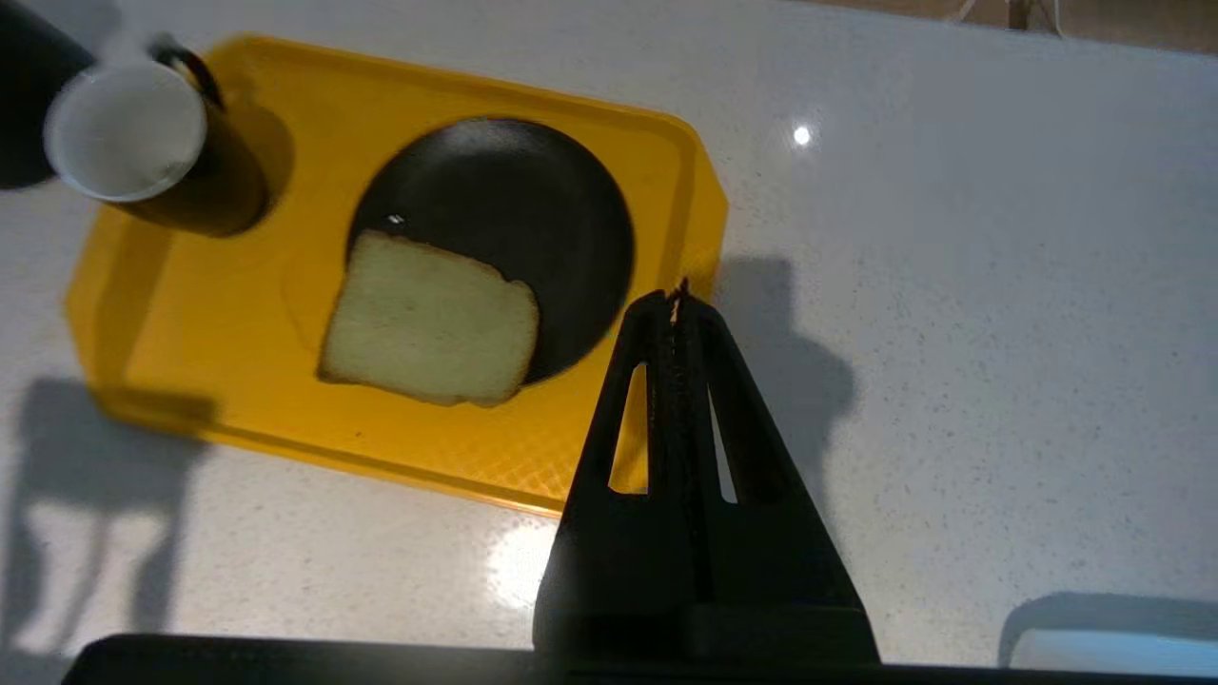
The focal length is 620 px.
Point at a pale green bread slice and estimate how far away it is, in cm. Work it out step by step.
Location: (429, 324)
Endpoints: (337, 302), (534, 346)
Apparent size = √((534 − 337)² + (346 − 302)²) = 202 px
Physical size ≈ 13.4 cm
Depth = focal length × physical size ÷ apparent size = 620 × 13.4 ÷ 202 = 41.1 cm
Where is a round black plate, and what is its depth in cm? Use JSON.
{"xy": [513, 199], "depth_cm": 43.8}
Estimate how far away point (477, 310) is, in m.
0.406
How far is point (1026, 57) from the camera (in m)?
0.454
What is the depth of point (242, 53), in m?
0.456
